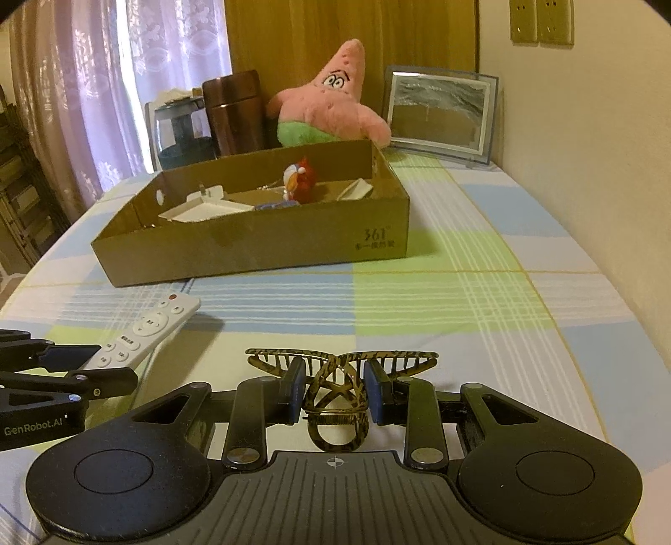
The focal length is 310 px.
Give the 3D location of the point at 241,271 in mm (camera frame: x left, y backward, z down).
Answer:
(92, -301, -19)

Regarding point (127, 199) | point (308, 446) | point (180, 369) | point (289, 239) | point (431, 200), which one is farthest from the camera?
point (127, 199)

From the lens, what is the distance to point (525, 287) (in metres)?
0.256

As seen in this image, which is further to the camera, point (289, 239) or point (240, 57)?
point (240, 57)

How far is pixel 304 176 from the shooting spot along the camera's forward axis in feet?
1.265

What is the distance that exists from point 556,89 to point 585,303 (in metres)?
0.294

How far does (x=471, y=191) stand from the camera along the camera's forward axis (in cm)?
41.2

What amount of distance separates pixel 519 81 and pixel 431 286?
0.410m

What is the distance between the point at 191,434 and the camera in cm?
6.4

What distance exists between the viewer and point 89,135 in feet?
3.943

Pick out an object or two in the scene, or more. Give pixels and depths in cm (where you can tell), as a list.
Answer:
- brown flask (234,114): 47.0 cm
- glass jar (180,135)
- pink plush star (331,108): 45.0 cm
- tortoiseshell hair clip (337,398): 12.6 cm
- cardboard box (251,248): 28.2 cm

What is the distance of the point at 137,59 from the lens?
3.259 ft

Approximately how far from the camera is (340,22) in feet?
1.427

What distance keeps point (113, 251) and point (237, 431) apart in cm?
30.4

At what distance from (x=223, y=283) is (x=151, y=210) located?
0.210 metres

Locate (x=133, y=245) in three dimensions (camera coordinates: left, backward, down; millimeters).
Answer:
(203, -268, -45)

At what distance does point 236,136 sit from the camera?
49.9cm

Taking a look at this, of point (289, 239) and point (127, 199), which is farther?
point (127, 199)
